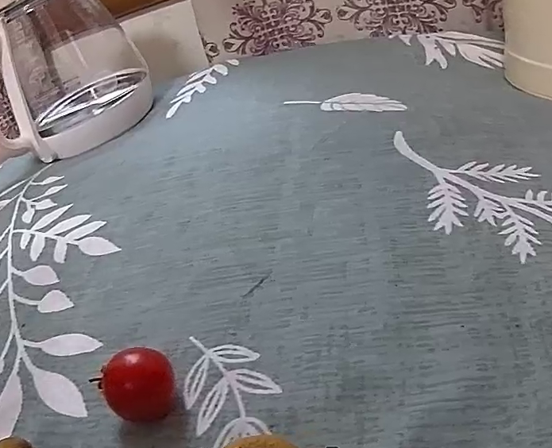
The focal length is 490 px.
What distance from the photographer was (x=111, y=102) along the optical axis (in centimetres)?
49.2

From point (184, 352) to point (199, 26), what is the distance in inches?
19.73

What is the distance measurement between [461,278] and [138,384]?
5.48 inches

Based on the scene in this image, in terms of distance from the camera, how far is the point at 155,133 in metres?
0.441

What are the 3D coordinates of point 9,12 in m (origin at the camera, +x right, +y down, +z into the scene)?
(-0.259, -0.230, 0.411)

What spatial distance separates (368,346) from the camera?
0.182m

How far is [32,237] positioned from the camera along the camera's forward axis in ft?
1.121

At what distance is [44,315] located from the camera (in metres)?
0.253

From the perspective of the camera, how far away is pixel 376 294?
0.670 feet

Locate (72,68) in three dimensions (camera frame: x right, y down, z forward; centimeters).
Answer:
(-21.5, -17.9, 48.5)

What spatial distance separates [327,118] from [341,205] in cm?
12.1

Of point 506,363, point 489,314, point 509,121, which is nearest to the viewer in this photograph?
point 506,363

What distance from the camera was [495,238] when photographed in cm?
21.5

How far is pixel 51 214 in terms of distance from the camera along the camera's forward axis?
14.30 inches

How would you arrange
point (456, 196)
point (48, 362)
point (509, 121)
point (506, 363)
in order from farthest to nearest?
1. point (509, 121)
2. point (456, 196)
3. point (48, 362)
4. point (506, 363)

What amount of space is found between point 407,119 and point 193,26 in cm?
43.1

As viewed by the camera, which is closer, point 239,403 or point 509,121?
point 239,403

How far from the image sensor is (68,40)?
18.30 inches

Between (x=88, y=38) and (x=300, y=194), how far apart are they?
34.0 cm

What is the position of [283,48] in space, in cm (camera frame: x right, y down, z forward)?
(1.0, -23.7, 62.4)

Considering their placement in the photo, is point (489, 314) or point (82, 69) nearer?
point (489, 314)

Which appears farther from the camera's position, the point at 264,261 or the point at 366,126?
the point at 366,126

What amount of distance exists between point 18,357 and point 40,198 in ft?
0.688
